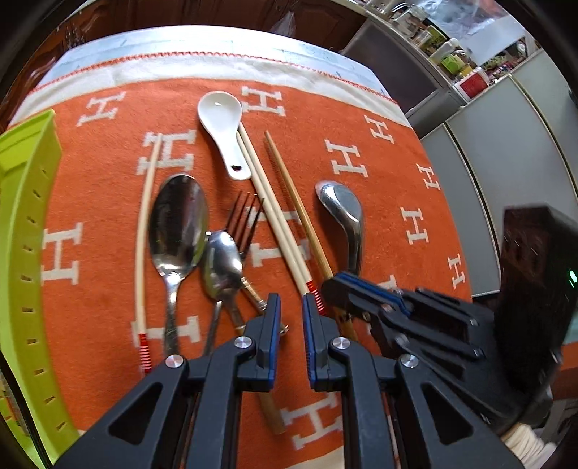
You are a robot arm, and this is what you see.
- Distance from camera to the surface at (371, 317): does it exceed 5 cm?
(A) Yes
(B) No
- (A) Yes
